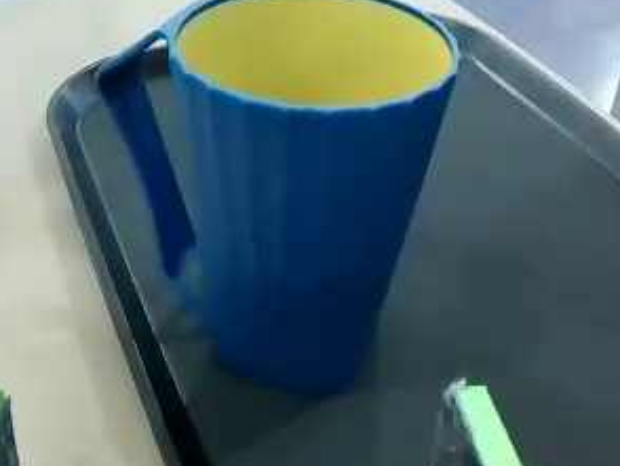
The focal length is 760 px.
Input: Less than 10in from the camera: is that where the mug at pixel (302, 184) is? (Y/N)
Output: Y
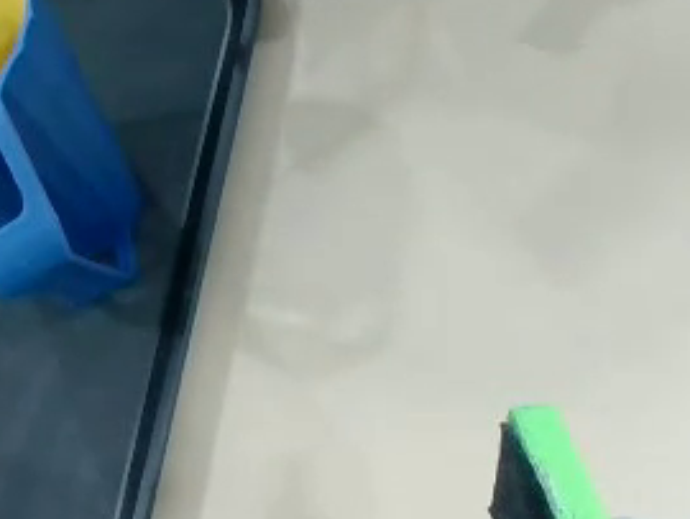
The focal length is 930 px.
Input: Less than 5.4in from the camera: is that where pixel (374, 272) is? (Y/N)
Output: N
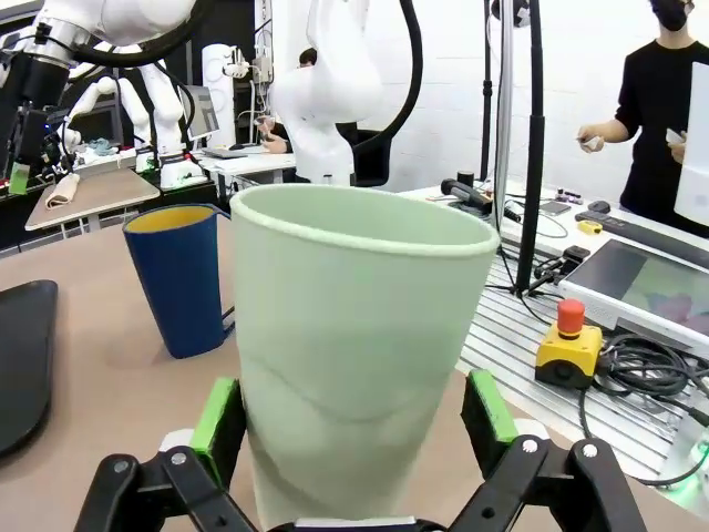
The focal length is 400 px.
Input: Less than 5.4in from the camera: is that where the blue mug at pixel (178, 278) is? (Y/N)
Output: N
